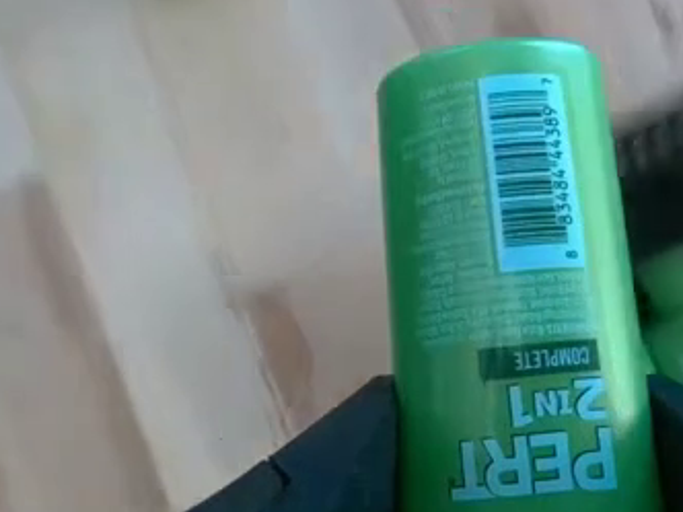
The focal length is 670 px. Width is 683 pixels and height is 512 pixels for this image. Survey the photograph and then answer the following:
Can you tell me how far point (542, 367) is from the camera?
0.083 meters

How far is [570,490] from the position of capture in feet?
0.256

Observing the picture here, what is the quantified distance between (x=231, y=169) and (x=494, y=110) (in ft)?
0.471

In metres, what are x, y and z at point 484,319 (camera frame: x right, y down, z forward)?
(0.019, 0.008, 0.087)

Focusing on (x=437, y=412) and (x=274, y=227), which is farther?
(x=274, y=227)

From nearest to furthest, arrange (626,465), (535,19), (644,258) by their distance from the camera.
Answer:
(626,465), (644,258), (535,19)

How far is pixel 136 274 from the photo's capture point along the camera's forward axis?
0.226 meters

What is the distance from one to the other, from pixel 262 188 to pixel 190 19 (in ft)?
0.196

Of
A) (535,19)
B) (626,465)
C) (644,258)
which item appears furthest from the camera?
(535,19)

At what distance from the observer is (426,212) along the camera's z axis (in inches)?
3.72

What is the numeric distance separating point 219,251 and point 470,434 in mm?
153

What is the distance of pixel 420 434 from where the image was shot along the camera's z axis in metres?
0.088

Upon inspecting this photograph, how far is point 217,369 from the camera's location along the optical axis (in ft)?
0.725

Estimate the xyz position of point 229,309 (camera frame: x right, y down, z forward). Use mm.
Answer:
(-34, 17, 222)

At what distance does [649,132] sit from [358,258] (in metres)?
0.097

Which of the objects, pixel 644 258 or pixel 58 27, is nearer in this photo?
pixel 644 258

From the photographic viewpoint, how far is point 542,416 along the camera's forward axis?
0.266ft

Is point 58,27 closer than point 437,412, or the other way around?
point 437,412

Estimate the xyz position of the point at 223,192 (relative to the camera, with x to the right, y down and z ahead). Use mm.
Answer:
(-36, -20, 225)

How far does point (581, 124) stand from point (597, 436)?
0.044 metres

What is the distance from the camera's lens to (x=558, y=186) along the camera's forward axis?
0.089 meters

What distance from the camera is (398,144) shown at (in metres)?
0.101

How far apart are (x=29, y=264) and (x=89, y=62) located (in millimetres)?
67
